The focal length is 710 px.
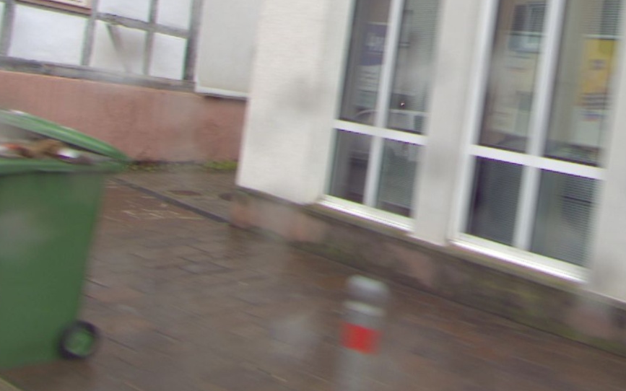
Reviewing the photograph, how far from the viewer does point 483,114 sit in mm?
5910

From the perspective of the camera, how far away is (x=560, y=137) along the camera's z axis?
5632 millimetres

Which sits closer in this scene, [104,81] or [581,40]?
[581,40]

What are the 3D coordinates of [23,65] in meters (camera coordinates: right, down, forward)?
(-3.99, -1.81, 11.07)

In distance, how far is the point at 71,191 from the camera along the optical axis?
3.91 m

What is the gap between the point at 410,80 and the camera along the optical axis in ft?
23.4

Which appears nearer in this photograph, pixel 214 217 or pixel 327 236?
pixel 327 236

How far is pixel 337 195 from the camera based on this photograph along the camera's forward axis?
25.5ft

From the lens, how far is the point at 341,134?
24.6 ft

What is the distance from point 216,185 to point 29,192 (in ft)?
25.2

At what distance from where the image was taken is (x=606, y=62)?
17.2 ft

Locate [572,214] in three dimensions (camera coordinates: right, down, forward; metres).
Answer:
(2.12, 0.17, 5.61)

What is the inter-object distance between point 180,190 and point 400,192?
4436 mm

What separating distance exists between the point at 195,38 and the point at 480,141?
7.89 meters

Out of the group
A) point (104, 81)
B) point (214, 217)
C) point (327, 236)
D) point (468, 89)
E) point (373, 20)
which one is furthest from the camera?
point (104, 81)

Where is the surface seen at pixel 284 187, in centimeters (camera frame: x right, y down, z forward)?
(-27, -9, 757)

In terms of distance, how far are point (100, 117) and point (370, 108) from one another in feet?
18.9

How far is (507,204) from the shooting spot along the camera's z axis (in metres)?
6.15

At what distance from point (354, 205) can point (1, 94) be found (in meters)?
6.04

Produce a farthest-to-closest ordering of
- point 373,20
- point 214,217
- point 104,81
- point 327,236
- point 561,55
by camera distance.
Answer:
point 104,81
point 214,217
point 373,20
point 327,236
point 561,55

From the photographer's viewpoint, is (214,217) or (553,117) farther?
(214,217)

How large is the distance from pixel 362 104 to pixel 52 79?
5.74 meters

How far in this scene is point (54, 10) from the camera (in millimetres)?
11189
